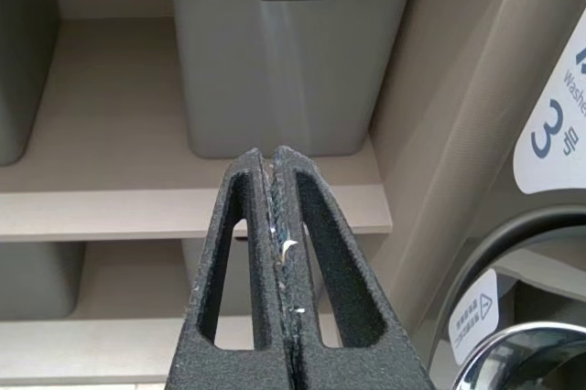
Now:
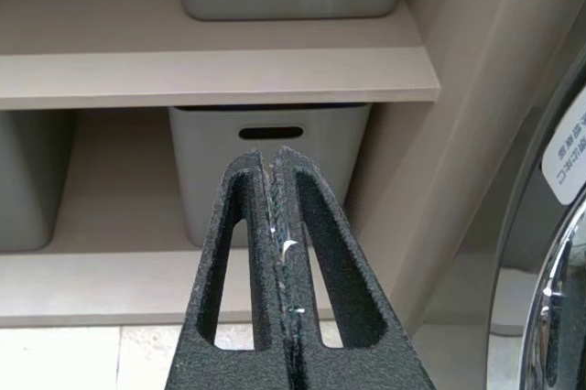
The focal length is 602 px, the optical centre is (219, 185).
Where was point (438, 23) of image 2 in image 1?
[395, 167]
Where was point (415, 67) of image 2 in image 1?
[374, 203]
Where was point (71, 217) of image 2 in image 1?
[92, 293]
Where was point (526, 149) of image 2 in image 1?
[443, 304]
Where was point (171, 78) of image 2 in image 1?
[180, 215]
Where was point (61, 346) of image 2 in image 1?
out of view
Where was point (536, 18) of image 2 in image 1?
[453, 202]
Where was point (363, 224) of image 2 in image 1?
hidden
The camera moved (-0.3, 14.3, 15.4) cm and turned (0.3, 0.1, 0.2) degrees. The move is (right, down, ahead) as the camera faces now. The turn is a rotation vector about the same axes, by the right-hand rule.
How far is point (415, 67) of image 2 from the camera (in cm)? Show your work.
In image 1: (374, 203)
Lens distortion: small
With the camera's turn undone = (374, 203) rotated by (-0.3, -0.1, -0.2) degrees = (373, 206)
Parallax in y = 206 - 67 = 139 px
Pixels from centre = 206 - 185 = 21 px
Depth = (focal length * move down - pixels from centre * move ahead) / parallax = (602 * 14.3 - 21 * 15.4) / 139 = (8608.6 - 323.4) / 139 = 8285.2 / 139 = 59.6 cm
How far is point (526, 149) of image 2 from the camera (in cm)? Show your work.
In image 1: (443, 304)
Lens distortion: small
With the camera's turn undone = (443, 304) rotated by (-0.3, -0.1, -0.2) degrees = (442, 306)
Parallax in y = 306 - 149 = 157 px
Pixels from centre = 306 - 185 = 121 px
Depth = (focal length * move down - pixels from centre * move ahead) / parallax = (602 * 14.3 - 121 * 15.4) / 157 = (8608.6 - 1863.4) / 157 = 6745.2 / 157 = 43.0 cm
